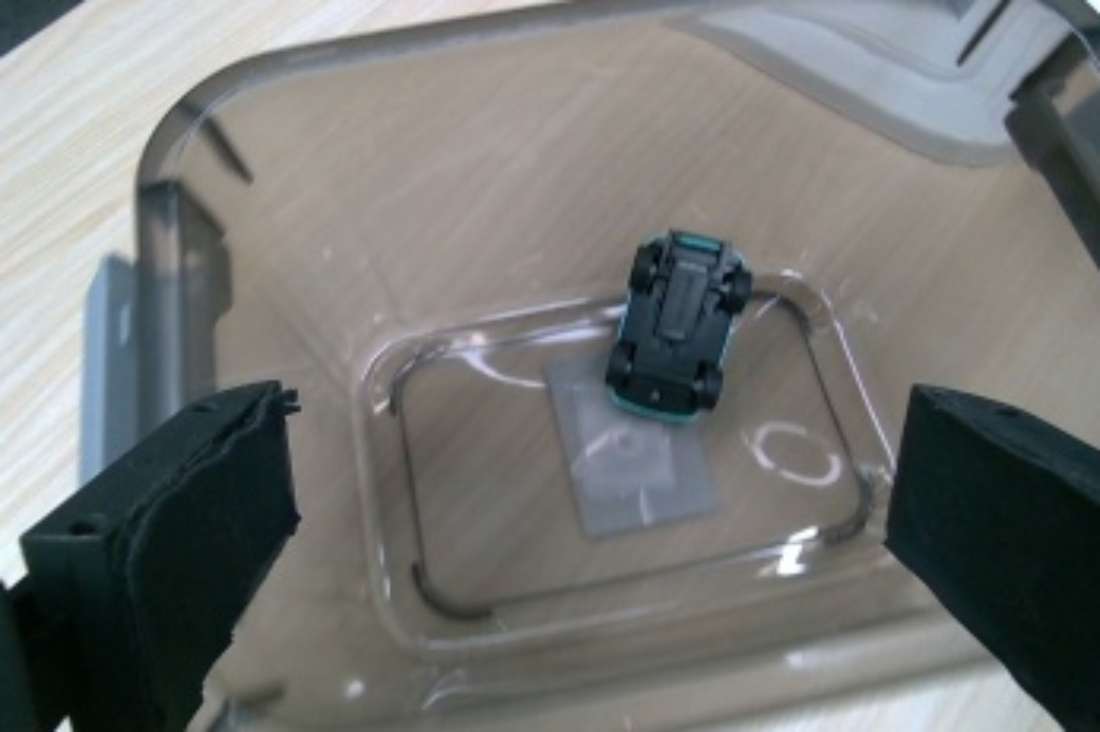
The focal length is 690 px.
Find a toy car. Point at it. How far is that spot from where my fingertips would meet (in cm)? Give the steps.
Where the fingertips would meet: pixel (588, 426), depth ≈ 11.4 cm
Toy car: pixel (689, 283), depth ≈ 24.7 cm
Forward = object depth - fingertip depth = 24.7 - 11.4 = 13.3 cm
Right of the fingertips ≈ 4.8 cm
Down from the fingertips ≈ -4.2 cm
Straight-line distance = √(forward² + right² + down²) = √(13.3² + 4.8² + (-4.2)²) = 14.8 cm
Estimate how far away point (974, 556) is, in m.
0.081
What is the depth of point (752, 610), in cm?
24.4
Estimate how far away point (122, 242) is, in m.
0.301
